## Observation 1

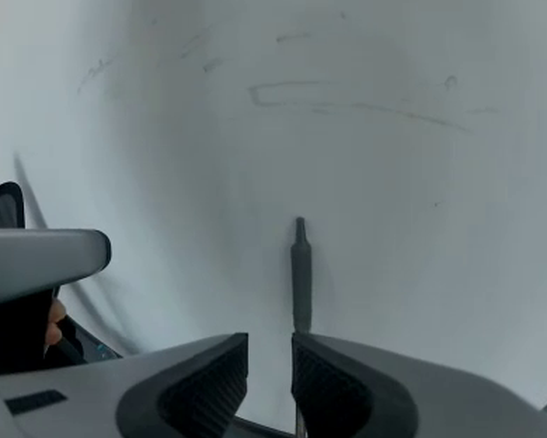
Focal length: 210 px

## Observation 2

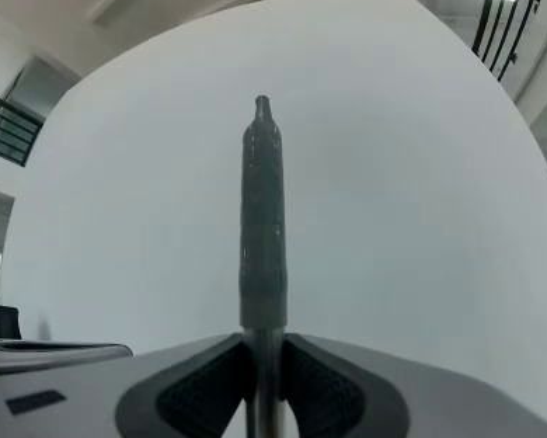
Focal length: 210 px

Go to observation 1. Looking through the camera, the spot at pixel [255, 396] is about 41.6 centimeters away.
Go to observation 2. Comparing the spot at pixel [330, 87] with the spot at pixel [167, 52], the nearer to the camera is the spot at pixel [330, 87].
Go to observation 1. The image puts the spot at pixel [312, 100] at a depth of 16.5 centimeters.
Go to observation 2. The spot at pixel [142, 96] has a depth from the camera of 70.0 centimeters.
